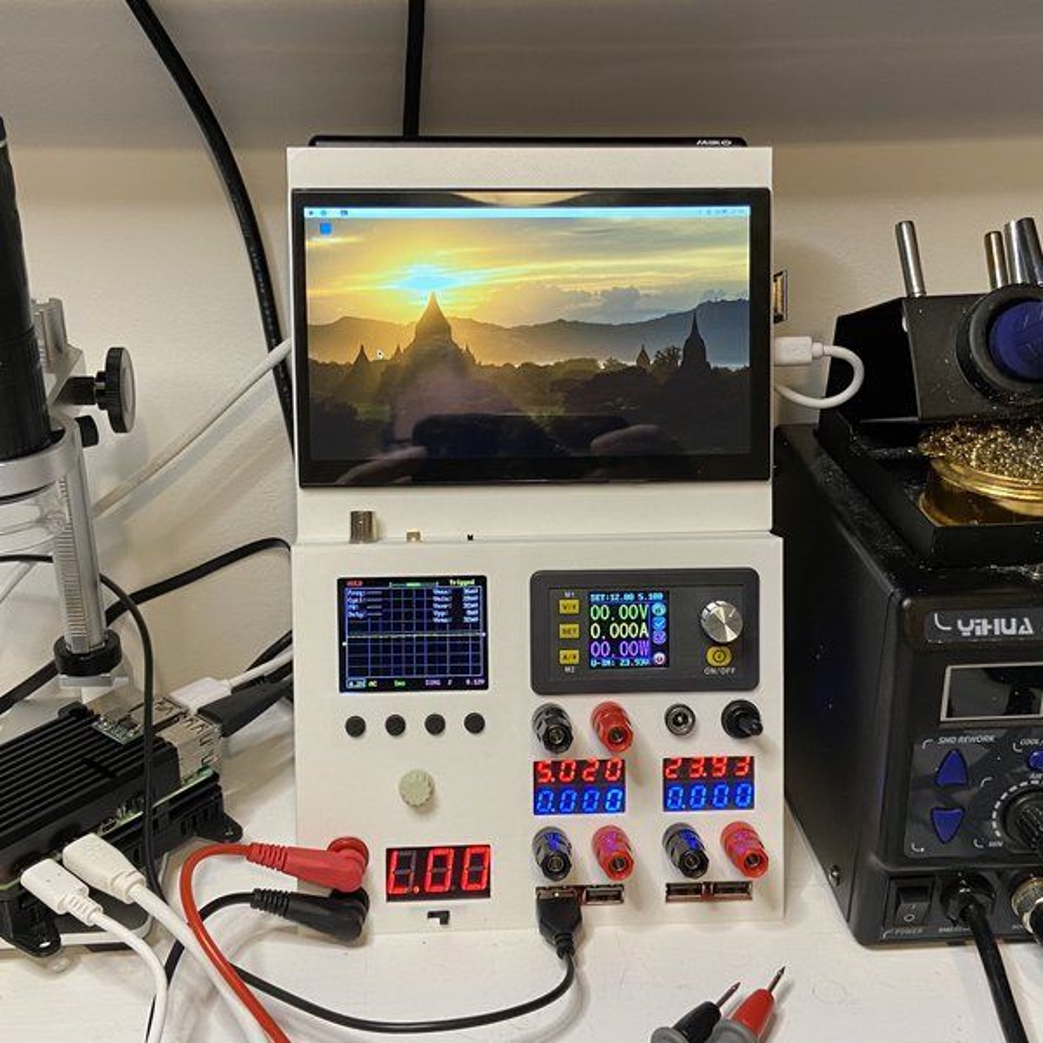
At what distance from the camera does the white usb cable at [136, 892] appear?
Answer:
roughly 54.0 cm
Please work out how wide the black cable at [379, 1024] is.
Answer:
roughly 0.3 cm
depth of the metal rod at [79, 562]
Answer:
roughly 62.9 cm
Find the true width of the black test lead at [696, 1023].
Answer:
roughly 1.1 cm
